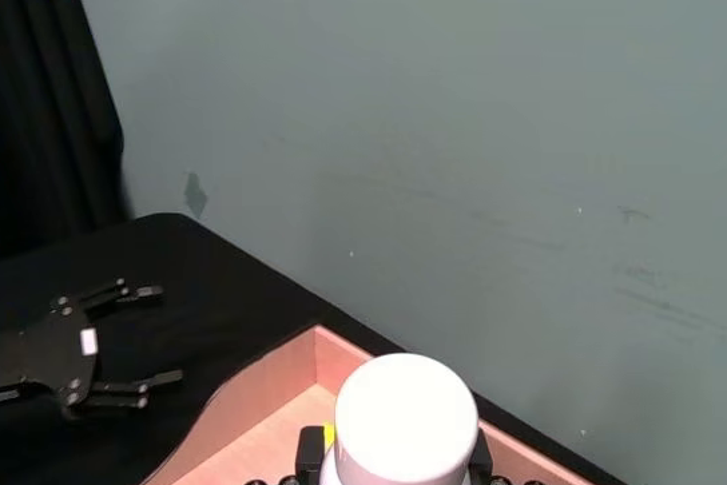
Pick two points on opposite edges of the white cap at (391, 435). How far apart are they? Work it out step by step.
True size: about 3.1 cm
Edges: (336, 434), (475, 439)
Size in pixels = sqrt((475 - 336)^2 + (439 - 434)^2) = 139 px
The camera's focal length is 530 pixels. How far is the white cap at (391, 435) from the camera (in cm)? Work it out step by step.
Distance from the camera = focal length * true size / size in pixels = 530 * 3.1 / 139 = 11.8 cm
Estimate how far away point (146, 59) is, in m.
0.745
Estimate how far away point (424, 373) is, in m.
0.133
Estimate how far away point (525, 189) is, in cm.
40.9
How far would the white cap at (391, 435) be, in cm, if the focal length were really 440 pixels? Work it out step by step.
Distance from the camera = focal length * true size / size in pixels = 440 * 3.1 / 139 = 9.8 cm
